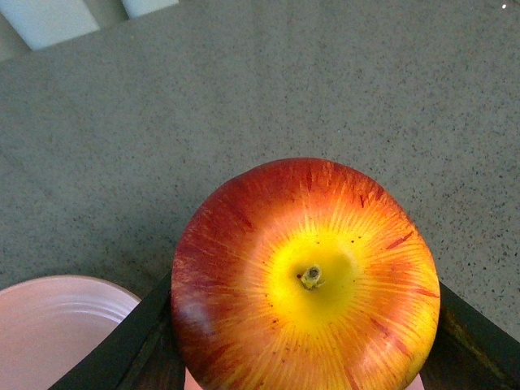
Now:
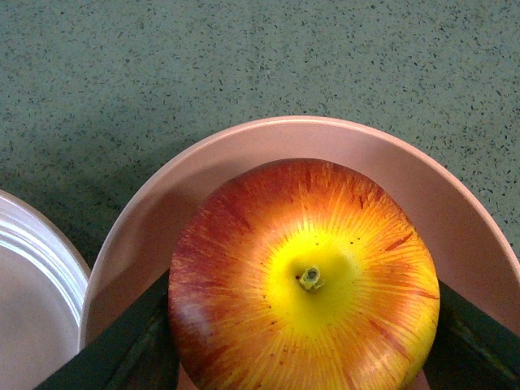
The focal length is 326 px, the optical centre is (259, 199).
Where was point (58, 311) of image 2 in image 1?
hidden
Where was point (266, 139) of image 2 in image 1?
hidden
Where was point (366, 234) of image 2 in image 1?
moved
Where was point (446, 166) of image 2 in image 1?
hidden
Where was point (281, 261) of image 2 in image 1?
moved
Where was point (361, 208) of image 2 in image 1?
moved
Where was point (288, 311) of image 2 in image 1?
moved
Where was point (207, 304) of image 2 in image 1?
moved
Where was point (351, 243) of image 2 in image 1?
moved
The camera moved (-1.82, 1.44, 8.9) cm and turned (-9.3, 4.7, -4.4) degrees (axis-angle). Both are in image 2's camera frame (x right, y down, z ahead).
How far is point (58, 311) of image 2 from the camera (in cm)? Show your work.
Same point in image 1: hidden, so can't triangulate
Depth ≈ 13.5 cm
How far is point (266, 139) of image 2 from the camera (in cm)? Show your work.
Same point in image 1: hidden, so can't triangulate
Depth ≈ 11.6 cm
